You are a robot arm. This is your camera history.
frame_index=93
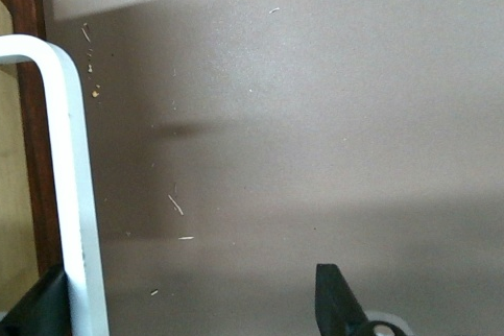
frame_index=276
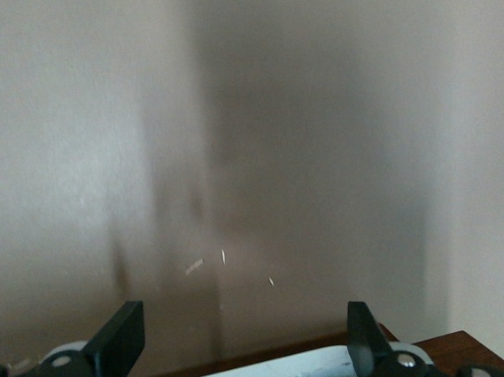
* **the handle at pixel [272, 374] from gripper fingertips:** 0.033 metres.
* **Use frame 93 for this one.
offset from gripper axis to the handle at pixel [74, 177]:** Left 0.042 metres / up 0.044 metres.
